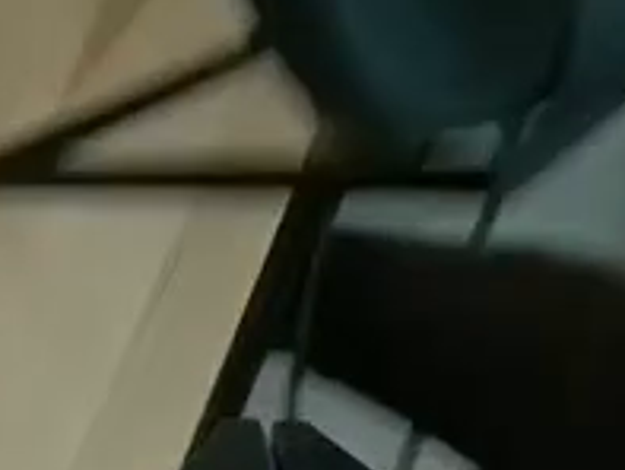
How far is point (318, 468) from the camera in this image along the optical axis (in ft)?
0.302

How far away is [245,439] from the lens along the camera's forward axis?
98mm

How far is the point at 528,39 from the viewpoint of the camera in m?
0.204

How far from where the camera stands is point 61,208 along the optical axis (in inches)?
13.91

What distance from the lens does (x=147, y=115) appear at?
38.4 cm

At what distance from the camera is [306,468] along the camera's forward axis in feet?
0.301

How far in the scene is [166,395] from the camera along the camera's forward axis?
1.302 ft

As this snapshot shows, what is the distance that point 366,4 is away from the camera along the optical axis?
180 millimetres

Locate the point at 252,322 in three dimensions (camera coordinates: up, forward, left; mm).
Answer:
(-37, 432, 26)

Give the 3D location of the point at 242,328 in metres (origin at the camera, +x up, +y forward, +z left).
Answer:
(-0.039, 0.429, 0.030)

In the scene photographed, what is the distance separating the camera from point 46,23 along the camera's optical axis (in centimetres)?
34.7

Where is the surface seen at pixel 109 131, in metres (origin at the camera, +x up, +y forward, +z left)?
(0.037, 0.368, 0.074)
